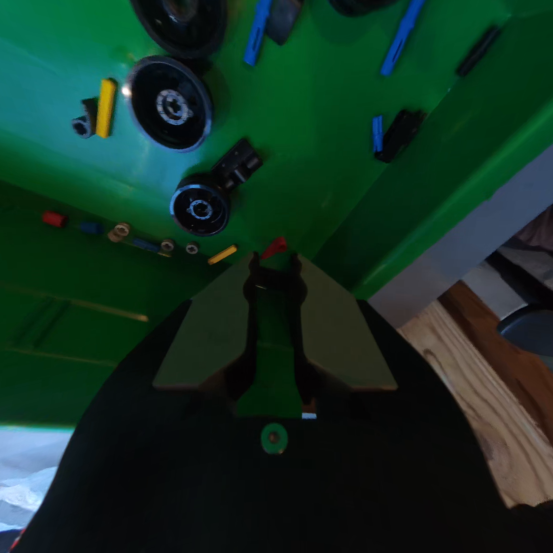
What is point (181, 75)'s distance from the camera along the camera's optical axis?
3.49 inches

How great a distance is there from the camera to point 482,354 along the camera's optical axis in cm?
47.9

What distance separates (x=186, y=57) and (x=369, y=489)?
135mm

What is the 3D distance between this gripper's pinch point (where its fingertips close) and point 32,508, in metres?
0.32

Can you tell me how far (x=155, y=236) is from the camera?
0.15 m

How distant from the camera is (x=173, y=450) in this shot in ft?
0.16

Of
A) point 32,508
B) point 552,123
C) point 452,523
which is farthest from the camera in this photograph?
point 32,508

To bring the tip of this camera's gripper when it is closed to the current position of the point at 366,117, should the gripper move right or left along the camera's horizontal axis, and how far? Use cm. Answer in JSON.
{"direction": "right", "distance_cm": 4.5}

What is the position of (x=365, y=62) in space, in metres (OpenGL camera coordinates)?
(0.039, 0.093, -0.101)

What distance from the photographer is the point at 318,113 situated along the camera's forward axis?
4.43 inches

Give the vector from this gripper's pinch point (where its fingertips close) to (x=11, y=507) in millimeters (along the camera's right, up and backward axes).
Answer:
(-248, -232, -66)

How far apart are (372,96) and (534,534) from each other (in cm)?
31.7

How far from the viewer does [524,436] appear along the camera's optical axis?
0.40 m

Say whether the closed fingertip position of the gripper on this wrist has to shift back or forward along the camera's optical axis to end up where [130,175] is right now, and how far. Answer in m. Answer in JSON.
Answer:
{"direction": "back", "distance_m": 0.029}

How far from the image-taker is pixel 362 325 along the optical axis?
8.3 centimetres

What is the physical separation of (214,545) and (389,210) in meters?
0.14

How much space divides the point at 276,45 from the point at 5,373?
166 mm

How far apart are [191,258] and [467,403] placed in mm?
623

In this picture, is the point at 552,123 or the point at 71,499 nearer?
the point at 71,499

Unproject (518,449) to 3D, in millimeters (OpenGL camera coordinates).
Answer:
(421, -301, -403)

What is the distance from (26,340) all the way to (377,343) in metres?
0.14

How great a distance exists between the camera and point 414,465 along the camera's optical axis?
46 millimetres

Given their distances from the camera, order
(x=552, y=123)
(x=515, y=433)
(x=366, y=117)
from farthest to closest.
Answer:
(x=515, y=433) > (x=366, y=117) > (x=552, y=123)

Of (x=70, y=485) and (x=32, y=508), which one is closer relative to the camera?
(x=70, y=485)

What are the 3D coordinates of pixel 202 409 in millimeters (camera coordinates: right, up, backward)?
(-20, -36, -63)

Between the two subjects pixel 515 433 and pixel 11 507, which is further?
pixel 515 433

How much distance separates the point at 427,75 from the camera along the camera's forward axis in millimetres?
106
